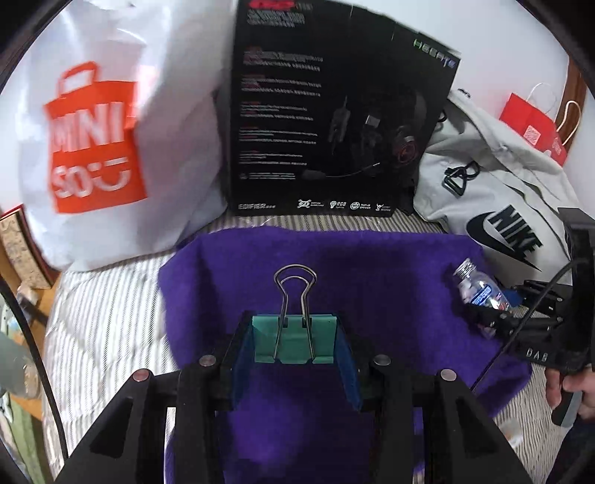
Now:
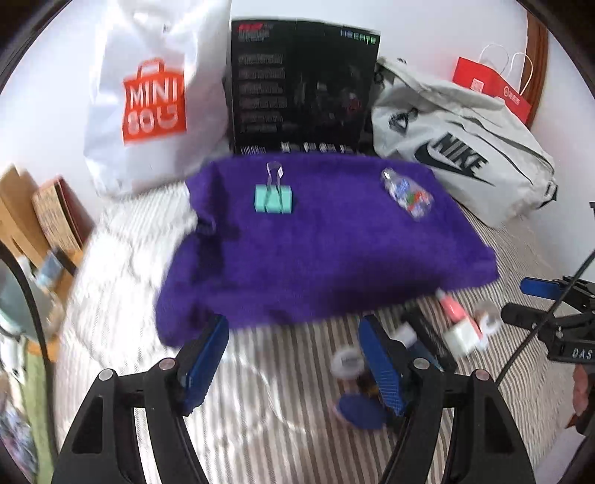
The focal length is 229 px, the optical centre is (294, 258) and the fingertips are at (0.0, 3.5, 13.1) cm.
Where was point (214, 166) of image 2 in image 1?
[197, 251]
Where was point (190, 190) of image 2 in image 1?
[163, 292]
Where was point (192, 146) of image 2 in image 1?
[163, 212]
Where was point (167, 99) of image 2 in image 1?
[105, 144]
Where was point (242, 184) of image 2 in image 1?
[240, 283]
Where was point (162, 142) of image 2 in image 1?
[111, 212]
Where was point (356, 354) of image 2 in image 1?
out of view
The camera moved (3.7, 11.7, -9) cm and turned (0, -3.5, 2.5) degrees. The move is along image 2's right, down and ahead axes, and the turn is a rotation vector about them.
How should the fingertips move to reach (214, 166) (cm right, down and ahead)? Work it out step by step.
In image 1: (197, 251)
Lens distortion: too large to triangulate
Estimated depth: about 26.8 cm
Right of the camera: about -10.4 cm
Down from the camera: about -12.0 cm
From the fingertips = (right, down, depth) - fingertips = (-10.4, -12.0, 26.8) - (0.0, 3.5, 13.1) = (-10.4, -15.5, 13.7) cm
Between the fingers? no
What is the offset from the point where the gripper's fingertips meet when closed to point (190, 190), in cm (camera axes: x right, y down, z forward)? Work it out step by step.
In image 1: (163, 292)
Lens distortion: too large to triangulate
Estimated depth: about 24.2 cm
Right of the camera: about -12.2 cm
Down from the camera: about -8.0 cm
From the fingertips = (right, down, depth) - fingertips = (-12.2, -8.0, 24.2) - (0.0, 3.5, 13.1) = (-12.2, -11.5, 11.1) cm
Between the fingers? no
